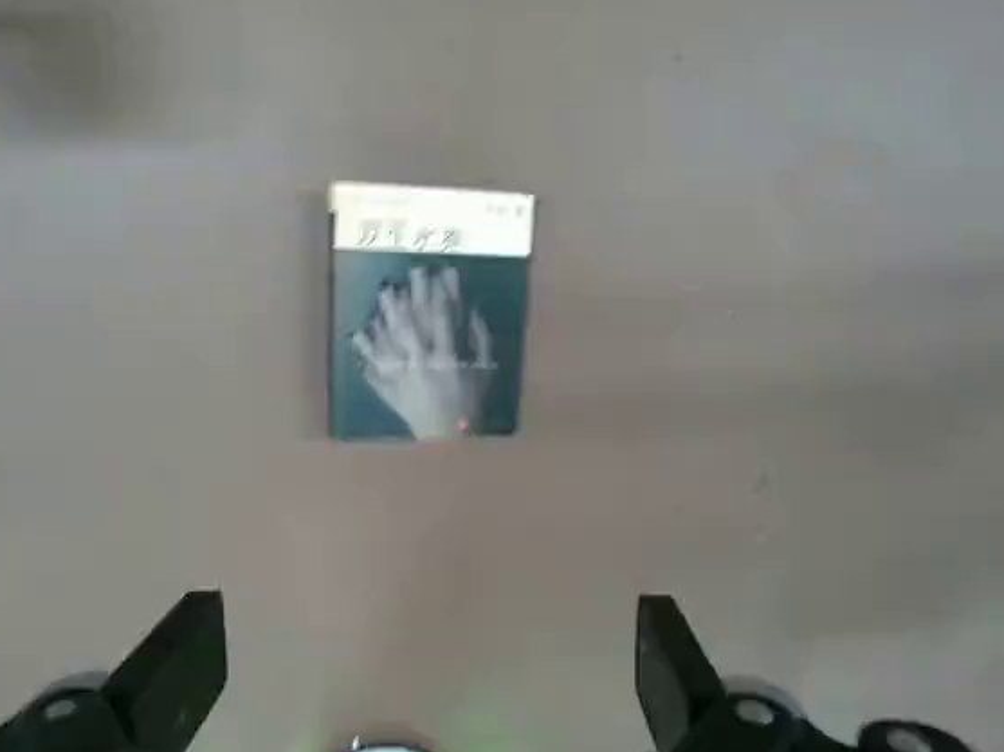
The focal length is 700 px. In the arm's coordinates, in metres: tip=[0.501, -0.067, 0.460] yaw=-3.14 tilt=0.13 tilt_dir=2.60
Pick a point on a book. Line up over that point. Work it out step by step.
Book: pixel (429, 314)
Going straight down, the gripper lands at: (410, 336)
Offset right in the picture ≈ 0.017 m
Offset up in the picture ≈ 0.018 m
Picture right, in the arm's axes = (cos(yaw), sin(yaw)) = (cos(-3.14), sin(-3.14)) = (-1.000, -0.002)
Picture up, in the arm's axes = (-sin(yaw), cos(yaw)) = (0.002, -1.000)
Move = offset right × picture right + offset up × picture up = 0.017 × (-1.000, -0.002) + 0.018 × (0.002, -1.000) = (-0.017, -0.018) m
Target = tip + move = (0.501, -0.067) + (-0.017, -0.018) = (0.484, -0.085) m
Distance to move = √((-0.017)² + (-0.018)²) = 0.025 m
Lined up already (within 0.02 m)? 0.025 ≥ 0.02, so no
